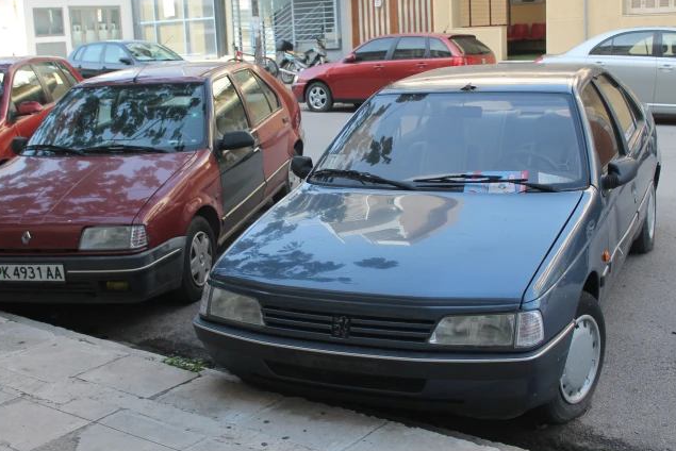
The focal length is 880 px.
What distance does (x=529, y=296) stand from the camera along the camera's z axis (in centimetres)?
370

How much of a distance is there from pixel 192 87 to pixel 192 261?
5.39 ft

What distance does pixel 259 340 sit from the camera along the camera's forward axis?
4038 mm

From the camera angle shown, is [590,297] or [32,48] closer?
[590,297]

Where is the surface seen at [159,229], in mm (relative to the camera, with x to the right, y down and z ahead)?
(-1152, 24, 5673)

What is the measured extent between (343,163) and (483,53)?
11.6m

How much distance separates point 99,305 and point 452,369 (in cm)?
347

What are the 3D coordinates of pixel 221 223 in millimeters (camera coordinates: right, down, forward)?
(-865, -12, 6570)

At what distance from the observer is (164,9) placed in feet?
103

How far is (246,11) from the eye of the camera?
28369 millimetres

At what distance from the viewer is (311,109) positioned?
1755cm

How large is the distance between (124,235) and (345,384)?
220cm

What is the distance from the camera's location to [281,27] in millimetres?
26972

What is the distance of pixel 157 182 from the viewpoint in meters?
5.99

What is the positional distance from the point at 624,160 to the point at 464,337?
1.89 meters

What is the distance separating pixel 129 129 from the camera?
6.77 m

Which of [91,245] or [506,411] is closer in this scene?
[506,411]

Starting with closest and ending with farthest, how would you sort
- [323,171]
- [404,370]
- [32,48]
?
[404,370] → [323,171] → [32,48]

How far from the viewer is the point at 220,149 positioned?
6.62m

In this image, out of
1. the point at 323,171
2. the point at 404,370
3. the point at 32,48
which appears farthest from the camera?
the point at 32,48

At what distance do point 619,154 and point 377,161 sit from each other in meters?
1.56

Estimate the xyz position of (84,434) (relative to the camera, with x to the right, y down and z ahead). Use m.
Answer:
(-1.16, 0.95, 4.02)
